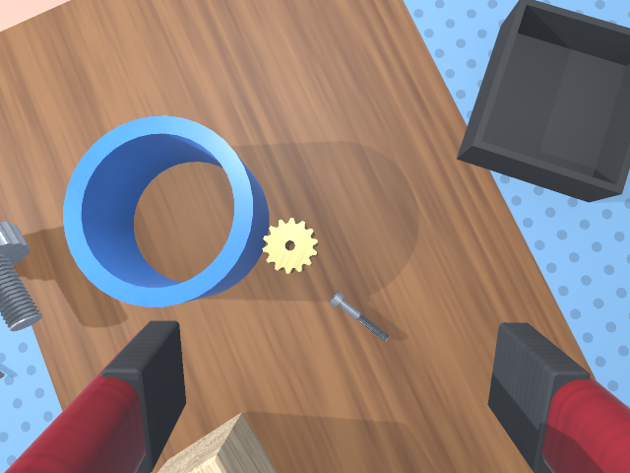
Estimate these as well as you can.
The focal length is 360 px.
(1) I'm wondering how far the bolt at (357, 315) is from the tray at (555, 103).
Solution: 17.5cm
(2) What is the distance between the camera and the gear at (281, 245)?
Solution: 19.9cm
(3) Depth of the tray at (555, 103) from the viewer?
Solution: 21.9cm
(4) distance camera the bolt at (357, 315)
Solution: 20.8cm
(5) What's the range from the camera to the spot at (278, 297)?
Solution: 21.8cm
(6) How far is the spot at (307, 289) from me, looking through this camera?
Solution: 21.8cm
